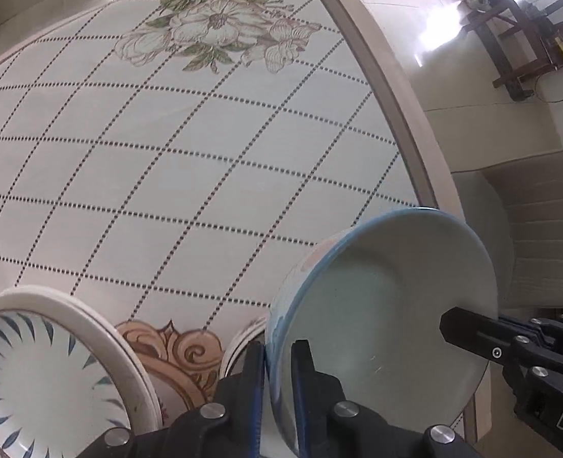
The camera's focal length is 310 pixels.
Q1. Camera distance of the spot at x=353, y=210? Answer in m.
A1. Roughly 0.272 m

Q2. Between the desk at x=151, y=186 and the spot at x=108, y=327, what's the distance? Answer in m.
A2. Roughly 0.114 m

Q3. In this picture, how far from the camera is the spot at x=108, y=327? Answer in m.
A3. Roughly 0.190 m

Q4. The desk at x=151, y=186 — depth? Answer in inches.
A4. Roughly 9.3 in

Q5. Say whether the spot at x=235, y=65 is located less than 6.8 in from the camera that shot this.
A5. No

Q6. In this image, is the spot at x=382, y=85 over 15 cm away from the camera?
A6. Yes

